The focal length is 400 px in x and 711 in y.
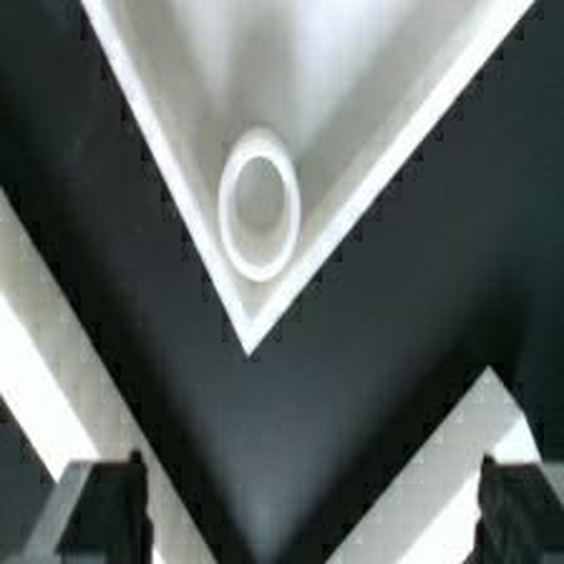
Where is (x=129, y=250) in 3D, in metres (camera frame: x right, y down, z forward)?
(-0.073, -0.007, 0.185)

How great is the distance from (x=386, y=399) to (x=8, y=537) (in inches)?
7.93

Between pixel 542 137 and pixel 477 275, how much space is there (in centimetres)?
4.6

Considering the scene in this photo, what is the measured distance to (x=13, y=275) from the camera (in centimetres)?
16.7

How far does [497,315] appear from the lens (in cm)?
19.8

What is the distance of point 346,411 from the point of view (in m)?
0.203

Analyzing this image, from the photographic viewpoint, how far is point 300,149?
0.587 ft

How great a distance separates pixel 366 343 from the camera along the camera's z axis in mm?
197

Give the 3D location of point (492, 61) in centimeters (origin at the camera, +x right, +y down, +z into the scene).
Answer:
(9.2, -5.4, 17.9)

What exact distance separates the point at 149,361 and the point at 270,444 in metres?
0.065

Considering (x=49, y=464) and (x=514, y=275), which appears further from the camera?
(x=514, y=275)

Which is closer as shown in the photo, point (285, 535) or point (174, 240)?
point (174, 240)

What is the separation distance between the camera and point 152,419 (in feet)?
0.654

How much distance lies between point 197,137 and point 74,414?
0.276ft

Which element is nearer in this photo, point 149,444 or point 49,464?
point 49,464

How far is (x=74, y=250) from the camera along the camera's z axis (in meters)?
0.184

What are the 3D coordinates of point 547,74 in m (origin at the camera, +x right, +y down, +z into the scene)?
(0.120, -0.053, 0.183)

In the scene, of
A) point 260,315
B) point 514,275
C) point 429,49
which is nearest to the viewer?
point 260,315

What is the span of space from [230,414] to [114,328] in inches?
2.38

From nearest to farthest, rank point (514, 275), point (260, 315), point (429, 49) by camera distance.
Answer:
point (260, 315) → point (429, 49) → point (514, 275)

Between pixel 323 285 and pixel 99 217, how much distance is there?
0.105m

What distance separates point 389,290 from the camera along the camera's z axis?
193 millimetres

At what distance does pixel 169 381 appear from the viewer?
197 millimetres
